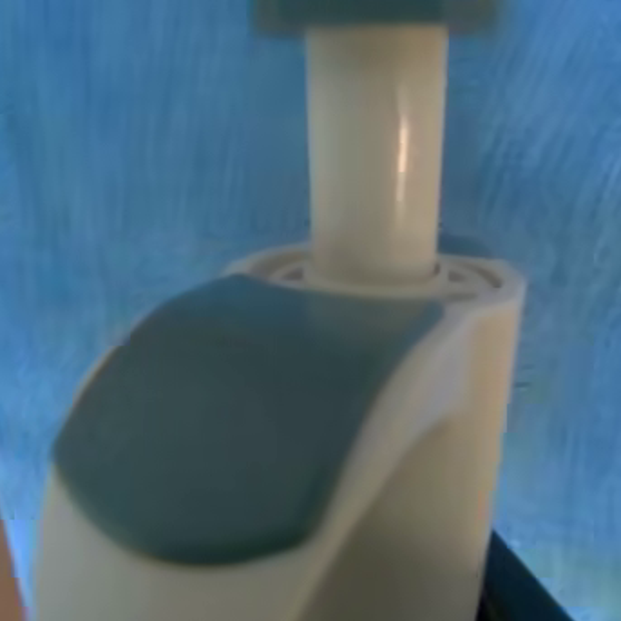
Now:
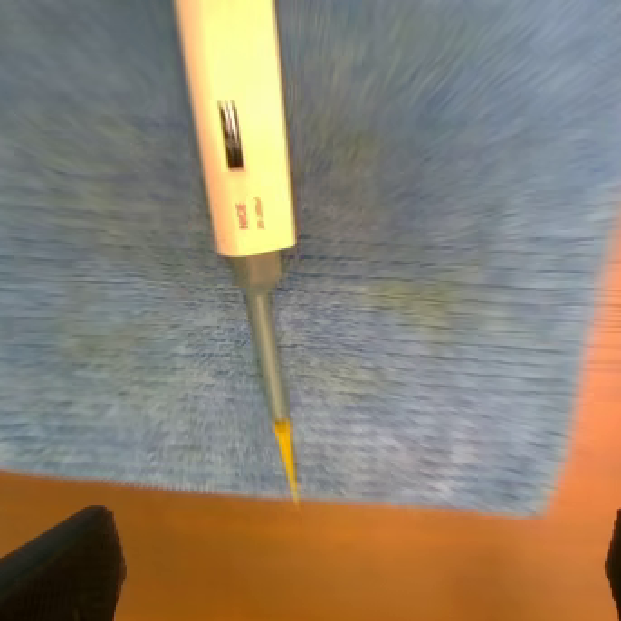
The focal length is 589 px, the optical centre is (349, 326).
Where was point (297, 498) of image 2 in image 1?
out of view
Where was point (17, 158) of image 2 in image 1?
[93, 311]
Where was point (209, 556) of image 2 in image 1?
out of view
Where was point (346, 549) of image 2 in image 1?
out of view
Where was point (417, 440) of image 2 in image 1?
out of view
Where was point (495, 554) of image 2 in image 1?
out of view
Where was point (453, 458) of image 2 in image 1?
out of view
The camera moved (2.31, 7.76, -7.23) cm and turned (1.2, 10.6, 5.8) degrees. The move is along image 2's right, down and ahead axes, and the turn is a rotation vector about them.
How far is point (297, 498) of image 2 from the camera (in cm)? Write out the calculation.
Same point in image 1: out of view, so can't triangulate
Estimated depth ≈ 30.4 cm
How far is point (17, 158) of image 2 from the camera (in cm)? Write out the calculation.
Same point in image 1: (93, 311)
Lens distortion: small
Corrected for the turn = (93, 311) rotated by (-1.2, -10.6, -5.8) degrees = (-49, 357)
Disparity in y = 357 - 158 = 199 px
Pixels from centre = 357 - 326 = 31 px
Depth = (focal length * move down - pixels from centre * move ahead) / disparity = (589 * 7.76 - 31 * (-7.23)) / 199 = (4570.64 - (-224.13)) / 199 = 4794.77 / 199 = 24.1 cm
